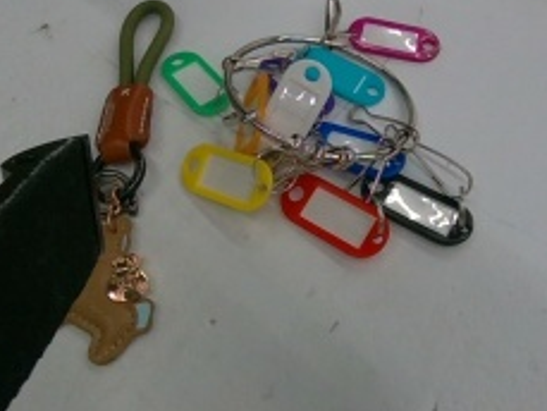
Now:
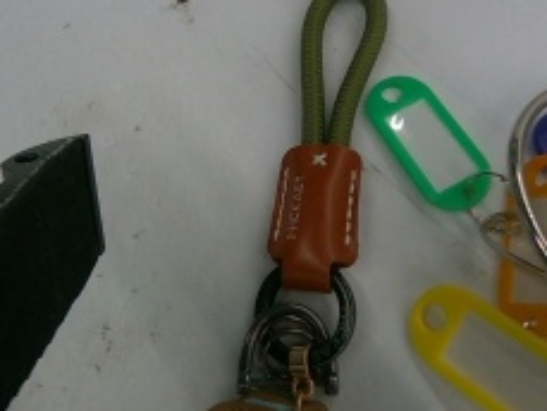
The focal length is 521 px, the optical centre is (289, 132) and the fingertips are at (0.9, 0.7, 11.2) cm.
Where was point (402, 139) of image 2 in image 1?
[182, 83]
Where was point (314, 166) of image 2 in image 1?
[122, 96]
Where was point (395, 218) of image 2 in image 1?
[176, 125]
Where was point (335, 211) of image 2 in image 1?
[134, 116]
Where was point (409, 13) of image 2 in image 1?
[191, 19]
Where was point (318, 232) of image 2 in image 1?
[124, 129]
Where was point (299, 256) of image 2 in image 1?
[113, 143]
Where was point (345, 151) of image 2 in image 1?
[142, 87]
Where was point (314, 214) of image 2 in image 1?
[121, 120]
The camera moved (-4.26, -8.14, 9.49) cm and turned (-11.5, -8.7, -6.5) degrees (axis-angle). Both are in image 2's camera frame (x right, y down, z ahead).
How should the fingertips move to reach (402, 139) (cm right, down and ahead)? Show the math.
Same point in image 1: (182, 83)
Lens distortion: small
Corrected for the turn = (182, 83) rotated by (11.5, 8.7, 6.5) degrees = (272, -32)
Disparity in y = -32 - 139 = -171 px
Pixels from centre = -32 - 132 = -164 px
Depth = (focal length * move down - pixels from centre * move ahead) / disparity = (521 * (-8.14) - (-164) * 9.49) / (-171) = (-4240.94 - (-1556.36)) / (-171) = -2684.58 / (-171) = 15.7 cm
Right of the camera = (x - centre x) * depth / focal length = (402 - 289) * 15.7 / 521 = 3.4 cm
Down from the camera = (y - centre y) * depth / focal length = (139 - 132) * 15.7 / 521 = 0.2 cm
Offset = (right, down, depth) - fingertips = (3.4, 0.2, 15.7) - (0.9, 0.7, 11.2) = (2.5, -0.5, 4.5) cm
Between the fingers? no
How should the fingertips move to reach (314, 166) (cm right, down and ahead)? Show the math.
Same point in image 1: (122, 96)
Lens distortion: small
Corrected for the turn = (122, 96) rotated by (11.5, 8.7, 6.5) degrees = (212, -23)
Disparity in y = -23 - 166 = -189 px
Pixels from centre = -23 - 132 = -155 px
Depth = (focal length * move down - pixels from centre * move ahead) / disparity = (521 * (-8.14) - (-155) * 9.49) / (-189) = (-4240.94 - (-1470.95)) / (-189) = -2769.99 / (-189) = 14.7 cm
Right of the camera = (x - centre x) * depth / focal length = (314 - 289) * 14.7 / 521 = 0.7 cm
Down from the camera = (y - centre y) * depth / focal length = (166 - 132) * 14.7 / 521 = 1.0 cm
Offset = (right, down, depth) - fingertips = (0.7, 1.0, 14.7) - (0.9, 0.7, 11.2) = (-0.2, 0.3, 3.5) cm
Between the fingers? no
